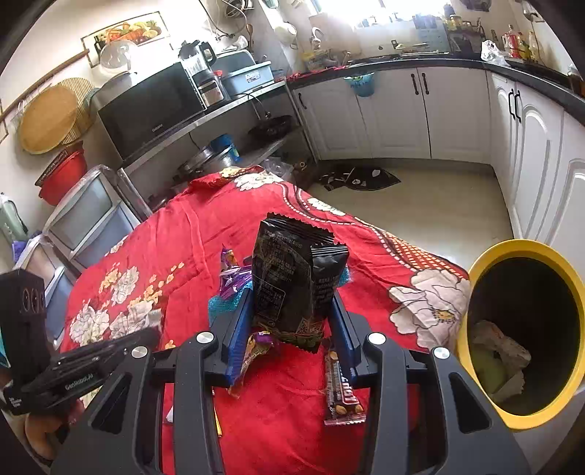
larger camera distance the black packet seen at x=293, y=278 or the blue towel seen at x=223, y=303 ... The blue towel
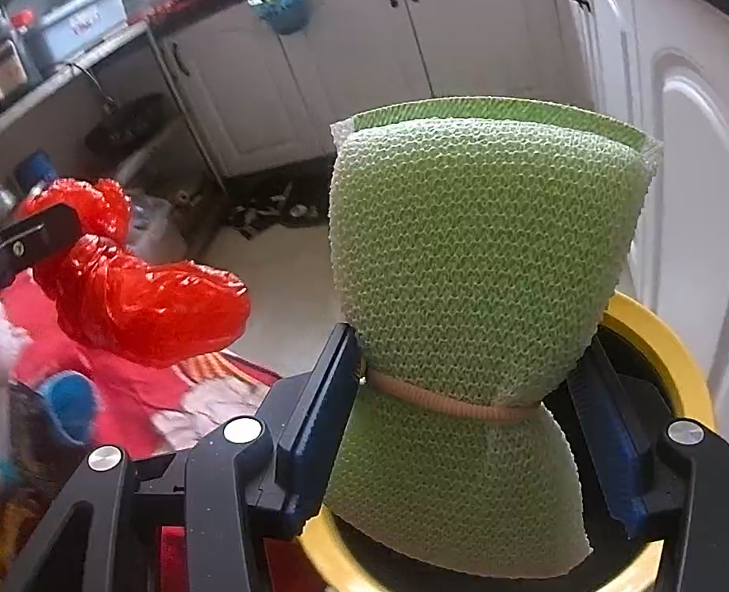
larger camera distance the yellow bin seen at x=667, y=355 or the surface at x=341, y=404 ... The yellow bin seen at x=667, y=355
